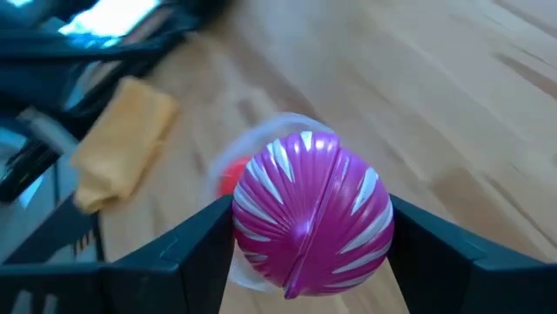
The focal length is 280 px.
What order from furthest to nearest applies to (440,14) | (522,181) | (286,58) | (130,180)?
(130,180)
(286,58)
(440,14)
(522,181)

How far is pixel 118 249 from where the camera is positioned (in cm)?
44.0

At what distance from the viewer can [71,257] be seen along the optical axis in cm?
48.3

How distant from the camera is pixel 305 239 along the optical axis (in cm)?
7.9

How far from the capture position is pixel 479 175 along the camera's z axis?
26.1 cm

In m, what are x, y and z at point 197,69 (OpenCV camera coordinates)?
(-0.149, -0.158, 0.500)

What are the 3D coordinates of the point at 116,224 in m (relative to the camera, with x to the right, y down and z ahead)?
(-0.271, 0.108, 0.461)

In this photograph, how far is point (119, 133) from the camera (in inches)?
19.82

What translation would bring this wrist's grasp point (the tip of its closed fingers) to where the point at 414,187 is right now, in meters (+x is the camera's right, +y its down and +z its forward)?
(0.124, 0.011, 0.174)

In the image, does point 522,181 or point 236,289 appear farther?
point 236,289

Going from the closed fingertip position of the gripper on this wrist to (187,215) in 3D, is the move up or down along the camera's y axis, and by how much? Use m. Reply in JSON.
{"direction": "down", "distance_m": 0.062}

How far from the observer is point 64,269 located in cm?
3.6

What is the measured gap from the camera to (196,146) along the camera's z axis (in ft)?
1.43

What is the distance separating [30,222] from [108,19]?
0.46m

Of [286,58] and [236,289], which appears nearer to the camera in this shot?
[236,289]

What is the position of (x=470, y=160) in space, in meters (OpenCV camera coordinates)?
(0.181, 0.002, 0.269)

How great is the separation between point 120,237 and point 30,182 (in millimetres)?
371

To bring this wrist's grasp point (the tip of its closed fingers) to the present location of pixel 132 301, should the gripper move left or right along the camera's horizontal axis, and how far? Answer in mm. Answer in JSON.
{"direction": "left", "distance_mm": 34}

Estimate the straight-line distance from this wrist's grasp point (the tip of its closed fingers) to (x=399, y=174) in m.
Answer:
0.22

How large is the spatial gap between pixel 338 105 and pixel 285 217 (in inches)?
11.42

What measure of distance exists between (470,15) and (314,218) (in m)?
0.36

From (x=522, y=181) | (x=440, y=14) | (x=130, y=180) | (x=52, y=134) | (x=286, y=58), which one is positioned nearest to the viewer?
(x=522, y=181)

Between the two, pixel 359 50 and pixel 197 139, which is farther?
pixel 197 139

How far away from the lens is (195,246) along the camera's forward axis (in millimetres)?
67

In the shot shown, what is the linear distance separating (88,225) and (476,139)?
0.59 m

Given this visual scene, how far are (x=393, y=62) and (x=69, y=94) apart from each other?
1.952 feet

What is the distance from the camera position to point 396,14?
0.35 metres
